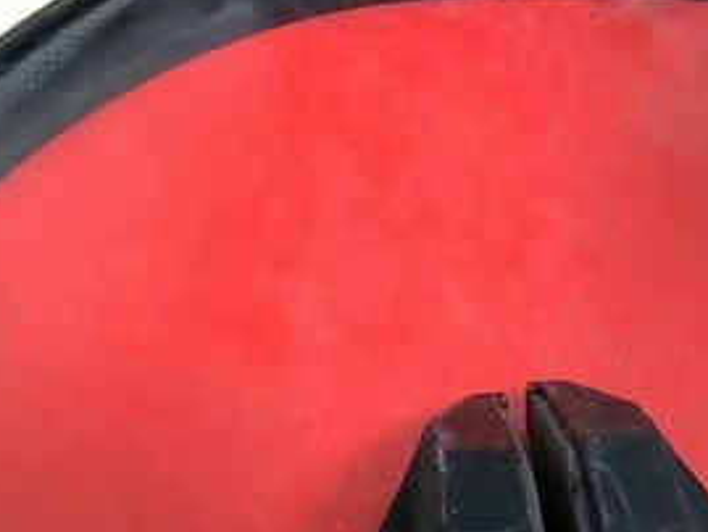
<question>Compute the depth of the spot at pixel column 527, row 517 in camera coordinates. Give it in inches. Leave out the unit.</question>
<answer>2.8</answer>
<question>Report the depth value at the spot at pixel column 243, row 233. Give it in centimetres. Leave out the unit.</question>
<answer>11.9</answer>
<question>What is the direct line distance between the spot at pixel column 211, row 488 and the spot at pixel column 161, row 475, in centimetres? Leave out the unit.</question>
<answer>0.5</answer>
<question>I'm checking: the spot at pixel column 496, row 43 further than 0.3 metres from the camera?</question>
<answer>no</answer>
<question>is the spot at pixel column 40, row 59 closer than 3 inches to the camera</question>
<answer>no</answer>
